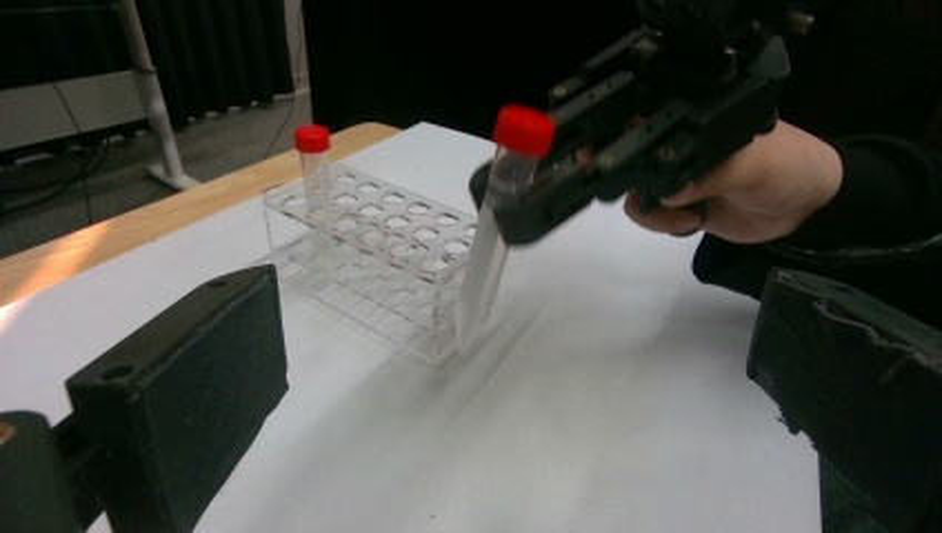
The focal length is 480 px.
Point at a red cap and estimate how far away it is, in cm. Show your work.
Location: (525, 129)
Endpoints: (498, 122), (552, 137)
Size in pixels = sqrt((552 - 498)^2 + (137 - 122)^2) = 56 px
Real size: about 2.0 cm
Distance from the camera = focal length * real size / size in pixels = 480 * 2.0 / 56 = 17.1 cm
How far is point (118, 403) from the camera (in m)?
0.057
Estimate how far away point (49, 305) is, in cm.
33.1
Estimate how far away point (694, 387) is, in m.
0.323
